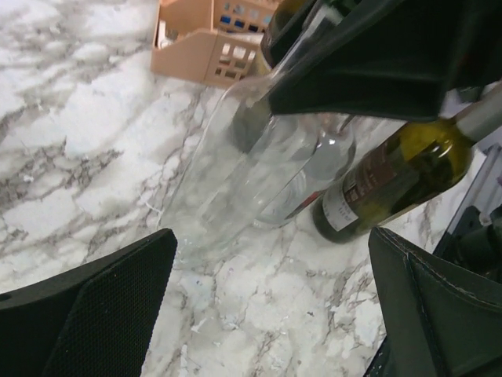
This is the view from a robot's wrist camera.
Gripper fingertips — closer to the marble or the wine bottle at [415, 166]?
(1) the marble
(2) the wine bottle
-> 2
